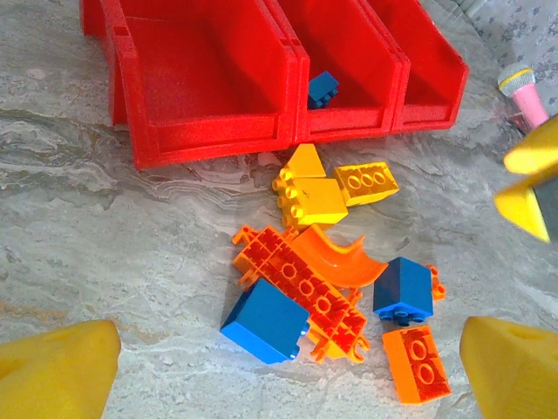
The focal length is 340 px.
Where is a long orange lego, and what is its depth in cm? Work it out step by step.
Location: (415, 362)
Edges: (391, 371), (438, 357)
Apparent size = sqrt((438 - 391)^2 + (371 - 357)^2) = 49 px
Physical size ≈ 3.6 cm
Depth = focal length * physical size / apparent size = 340 * 3.6 / 49 = 25.0 cm
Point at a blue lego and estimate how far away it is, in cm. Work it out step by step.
Location: (266, 322)
Edges: (250, 352), (288, 297)
Apparent size = sqrt((288 - 250)^2 + (352 - 297)^2) = 67 px
Physical size ≈ 4.0 cm
Depth = focal length * physical size / apparent size = 340 * 4.0 / 67 = 20.3 cm
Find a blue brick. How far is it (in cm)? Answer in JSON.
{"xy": [323, 86], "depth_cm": 32.3}
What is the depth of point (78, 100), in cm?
24.5
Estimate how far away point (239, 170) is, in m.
0.278
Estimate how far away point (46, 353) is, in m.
0.071
